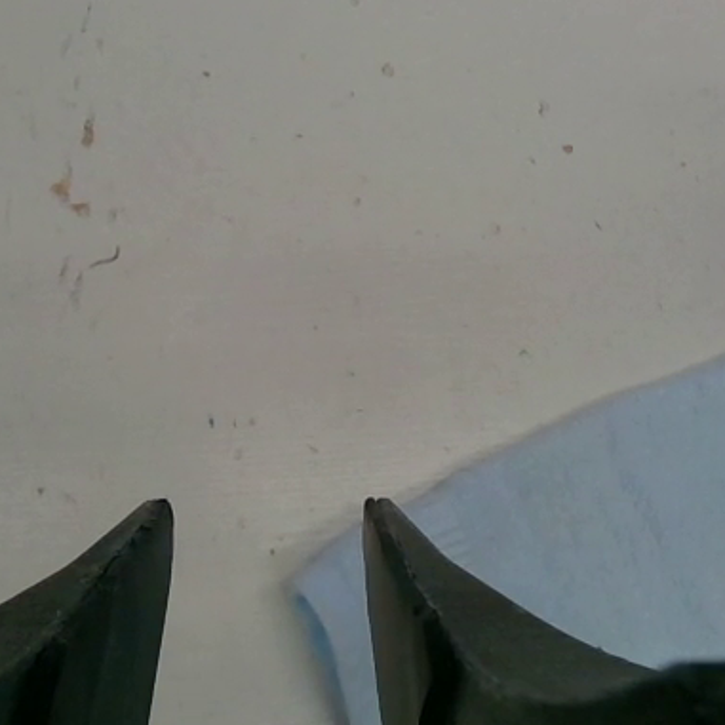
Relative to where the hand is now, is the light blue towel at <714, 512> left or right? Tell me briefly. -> Pretty sure it's right.
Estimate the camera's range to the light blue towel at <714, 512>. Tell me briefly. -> 0.367 meters or so.
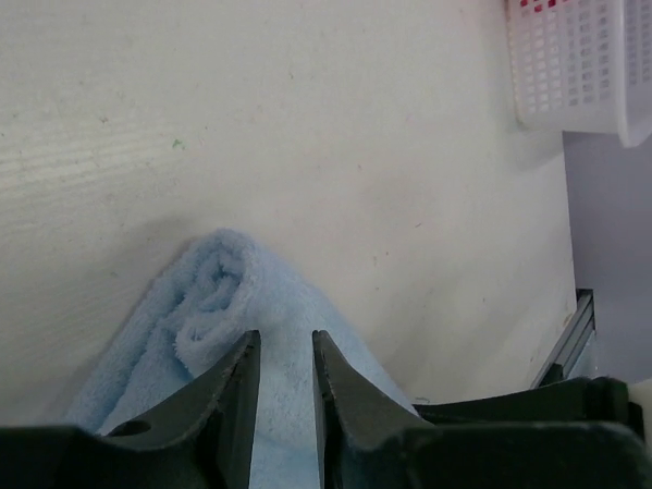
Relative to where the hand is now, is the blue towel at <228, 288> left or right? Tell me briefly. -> Pretty sure it's left.
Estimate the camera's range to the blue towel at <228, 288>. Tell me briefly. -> 0.183 meters or so.
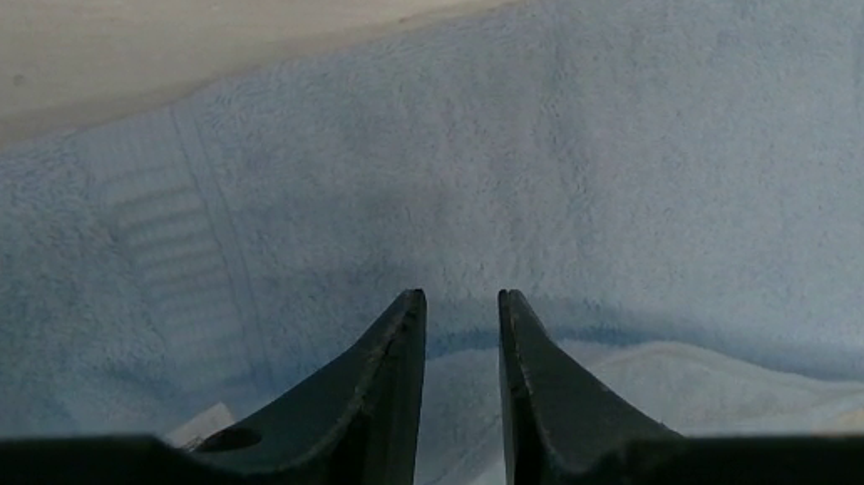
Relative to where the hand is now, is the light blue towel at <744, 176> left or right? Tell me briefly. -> Pretty sure it's right.
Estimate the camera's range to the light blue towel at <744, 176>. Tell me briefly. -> 0.206 meters or so.
